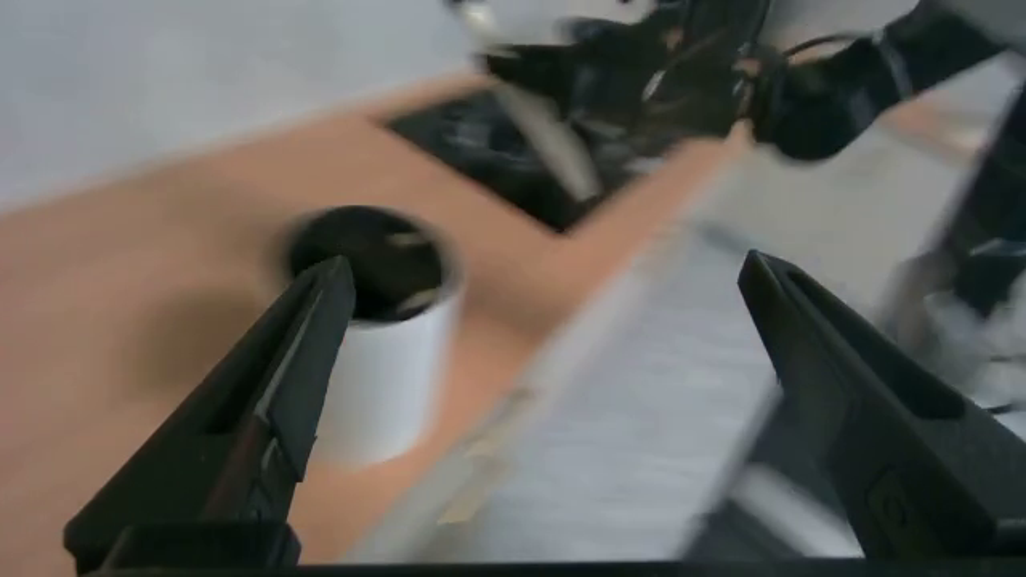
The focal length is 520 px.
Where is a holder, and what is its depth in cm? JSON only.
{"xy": [377, 347], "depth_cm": 36.2}
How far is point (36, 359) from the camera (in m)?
0.459
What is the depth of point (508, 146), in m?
0.963
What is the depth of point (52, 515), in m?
0.386
